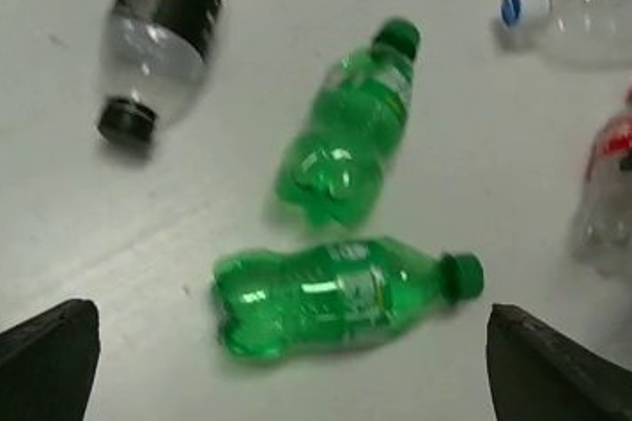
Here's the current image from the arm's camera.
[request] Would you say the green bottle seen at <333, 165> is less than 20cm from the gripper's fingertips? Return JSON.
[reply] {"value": false}
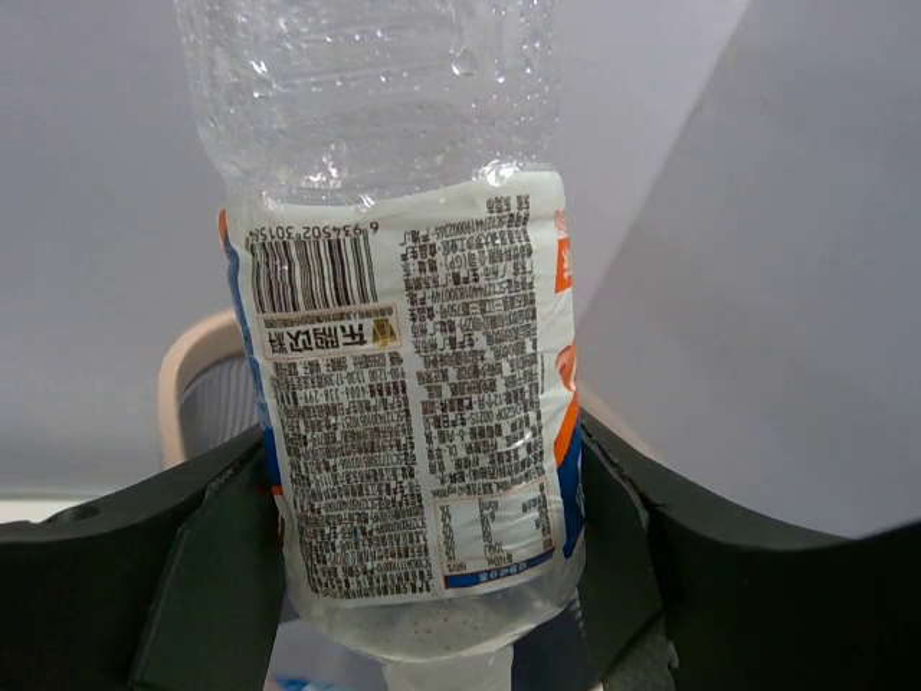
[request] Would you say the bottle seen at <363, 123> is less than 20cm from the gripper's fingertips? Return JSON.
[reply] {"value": true}
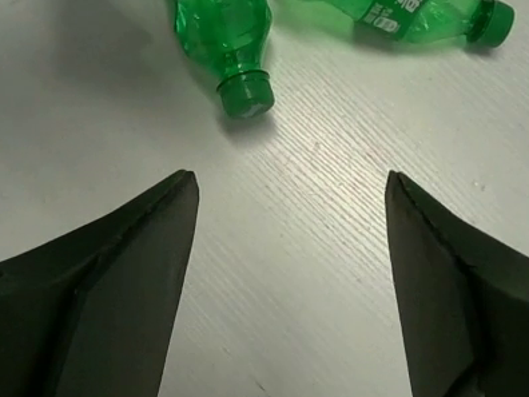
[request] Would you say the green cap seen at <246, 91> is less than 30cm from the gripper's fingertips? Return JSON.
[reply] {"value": true}
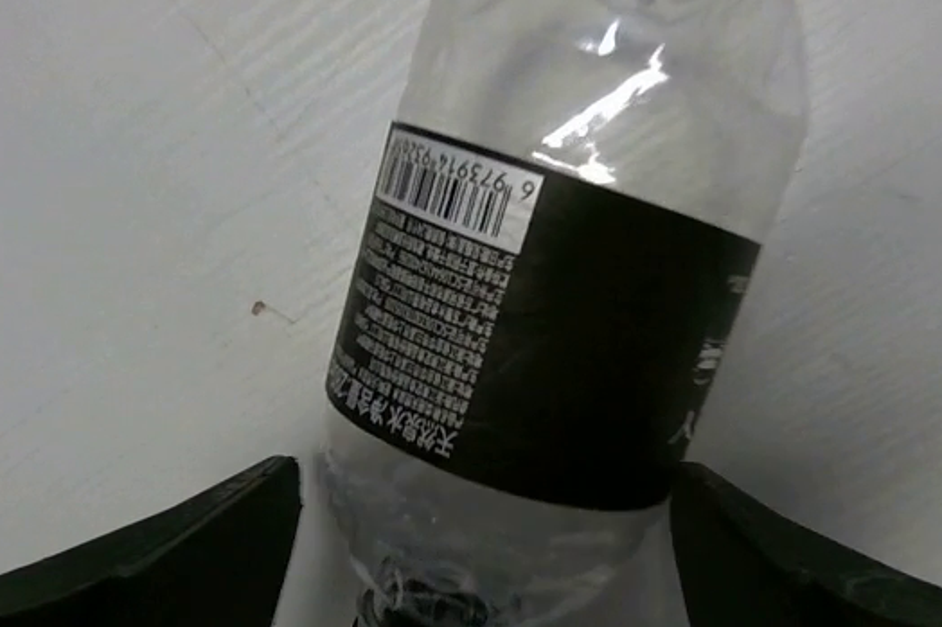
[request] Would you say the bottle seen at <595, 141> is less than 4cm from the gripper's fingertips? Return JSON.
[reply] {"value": false}
